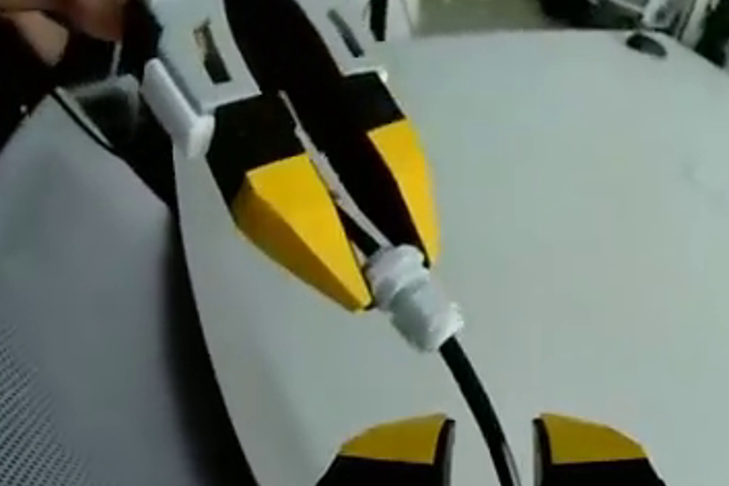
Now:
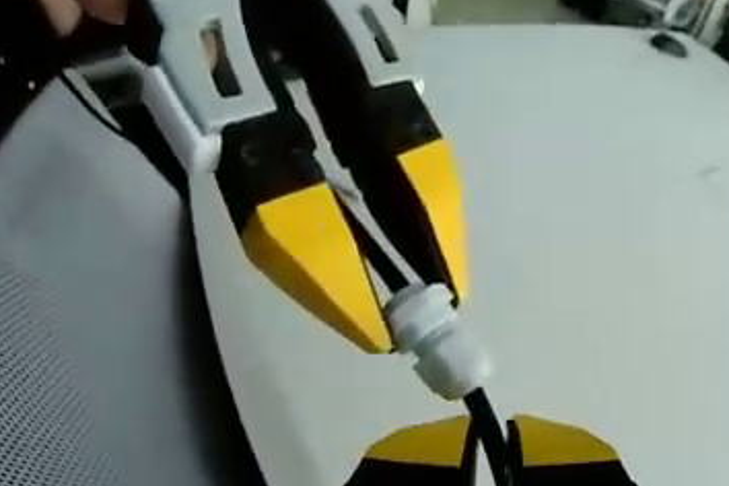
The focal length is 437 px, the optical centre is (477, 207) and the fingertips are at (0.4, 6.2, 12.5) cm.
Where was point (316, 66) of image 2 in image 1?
[292, 60]
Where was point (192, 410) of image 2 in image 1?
[181, 416]
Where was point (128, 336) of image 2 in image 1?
[120, 342]
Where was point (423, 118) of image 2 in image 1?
[388, 102]
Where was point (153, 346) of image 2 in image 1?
[144, 353]
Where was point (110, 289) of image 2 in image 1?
[102, 296]
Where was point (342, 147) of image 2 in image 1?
[317, 132]
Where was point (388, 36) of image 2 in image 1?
[353, 34]
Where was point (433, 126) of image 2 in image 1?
[397, 108]
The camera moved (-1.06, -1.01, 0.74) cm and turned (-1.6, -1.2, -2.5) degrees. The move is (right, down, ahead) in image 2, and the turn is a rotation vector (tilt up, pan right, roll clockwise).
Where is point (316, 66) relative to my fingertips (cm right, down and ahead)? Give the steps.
Match in image 1: (292, 60)
Lens distortion: too large to triangulate
Depth ≈ 13.4 cm
Right of the camera ≈ -5.4 cm
Down from the camera ≈ -4.7 cm
Offset = (right, down, depth) - fingertips = (-5.4, -4.7, 13.4) - (0.4, 6.2, 12.5) = (-5.8, -10.9, 0.9) cm
Would the fingertips close on that exact spot? no
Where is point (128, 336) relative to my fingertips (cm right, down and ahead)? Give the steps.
Match in image 1: (120, 342)
Lens distortion: noticeable, but triangulation still works here
Corrected for the turn = (120, 342) rotated by (1.6, 1.2, 2.5) degrees = (133, 312)
Disparity in y = 312 - 336 = -24 px
Pixels from centre = 312 - 207 = 105 px
Depth = (focal length * move down - pixels from centre * move ahead) / disparity = (437 * (-1.01) - 105 * 0.74) / (-24) = (-441.37 - 77.7) / (-24) = -519.07 / (-24) = 21.6 cm
Right of the camera ≈ -23.7 cm
Down from the camera ≈ 8.8 cm
Offset = (right, down, depth) - fingertips = (-23.7, 8.8, 21.6) - (0.4, 6.2, 12.5) = (-24.1, 2.6, 9.1) cm
Would the fingertips close on that exact spot? no
